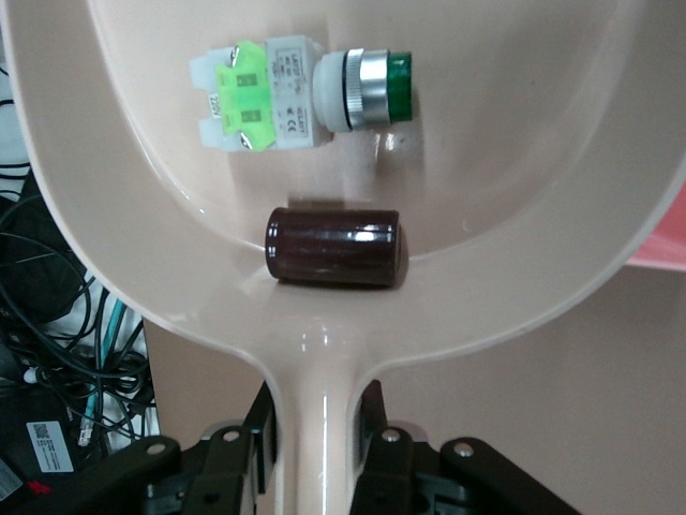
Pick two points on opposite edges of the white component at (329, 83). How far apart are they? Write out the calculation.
Real span: about 2.9 cm
Opposite edges: (328, 53), (333, 131)
Apparent span = sqrt((333 - 328)^2 + (131 - 53)^2) = 78 px
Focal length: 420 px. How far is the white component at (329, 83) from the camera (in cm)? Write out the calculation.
Distance from the camera = focal length * real span / apparent span = 420 * 2.9 / 78 = 15.6 cm
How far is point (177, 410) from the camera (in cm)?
51.6
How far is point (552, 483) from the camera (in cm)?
43.5
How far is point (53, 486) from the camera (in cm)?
52.6
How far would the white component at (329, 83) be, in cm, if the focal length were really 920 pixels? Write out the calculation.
Distance from the camera = focal length * real span / apparent span = 920 * 2.9 / 78 = 34.2 cm
